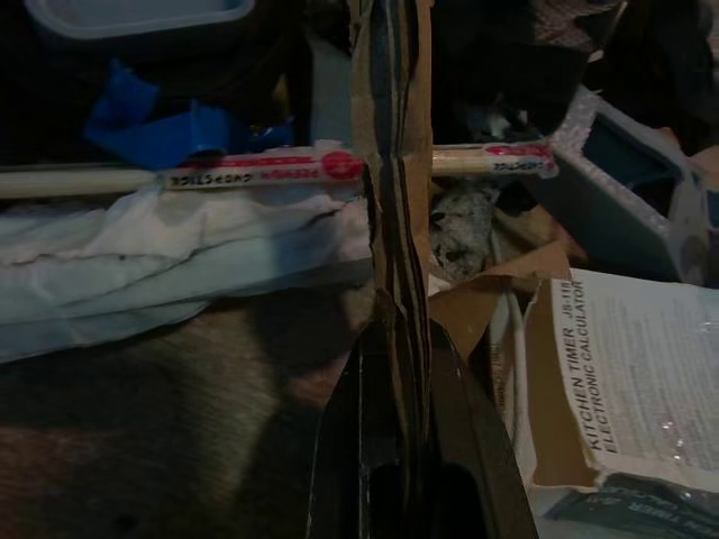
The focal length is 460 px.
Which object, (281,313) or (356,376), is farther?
(281,313)

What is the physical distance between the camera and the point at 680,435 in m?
0.121

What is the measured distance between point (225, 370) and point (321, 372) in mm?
27

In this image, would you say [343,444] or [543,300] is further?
[543,300]

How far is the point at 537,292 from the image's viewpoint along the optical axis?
141mm

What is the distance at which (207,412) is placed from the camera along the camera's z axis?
0.121 m

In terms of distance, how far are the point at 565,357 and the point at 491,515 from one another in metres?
0.083

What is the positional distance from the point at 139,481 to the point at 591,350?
126 millimetres

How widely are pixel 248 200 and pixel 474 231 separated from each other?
0.078 metres

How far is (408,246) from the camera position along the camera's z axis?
72mm

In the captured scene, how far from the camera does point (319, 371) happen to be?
133 mm

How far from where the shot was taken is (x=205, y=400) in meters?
0.122

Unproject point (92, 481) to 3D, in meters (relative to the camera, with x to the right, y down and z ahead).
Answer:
(-0.063, 0.052, 0.107)

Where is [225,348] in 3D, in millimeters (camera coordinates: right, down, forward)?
(-38, 24, 129)

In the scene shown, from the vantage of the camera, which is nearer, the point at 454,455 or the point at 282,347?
the point at 454,455

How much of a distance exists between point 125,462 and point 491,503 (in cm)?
9.2

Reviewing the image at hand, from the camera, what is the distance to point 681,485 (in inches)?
4.42

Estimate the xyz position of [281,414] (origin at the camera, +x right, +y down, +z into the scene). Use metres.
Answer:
(-0.022, 0.041, 0.124)

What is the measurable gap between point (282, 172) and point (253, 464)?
77 millimetres

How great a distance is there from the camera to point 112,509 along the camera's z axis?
10.5 cm

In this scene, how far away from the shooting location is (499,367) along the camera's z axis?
0.431 ft
